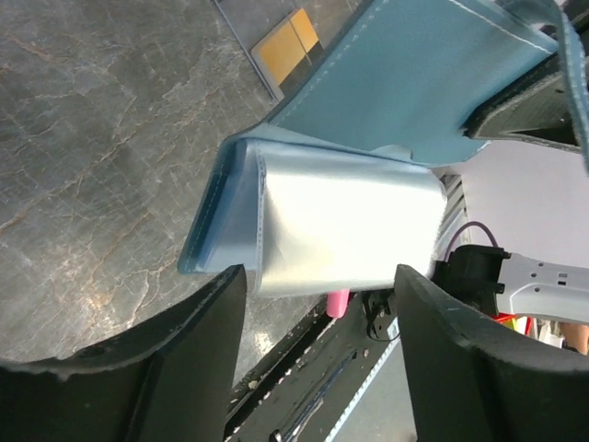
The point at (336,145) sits 13.9 cm from the camera.
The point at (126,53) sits 28.5 cm from the camera.
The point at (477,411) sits 6.6 cm from the camera.
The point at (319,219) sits 14.9 cm from the camera.
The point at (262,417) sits 38.4 cm from the camera.
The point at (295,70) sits 39.2 cm from the camera.
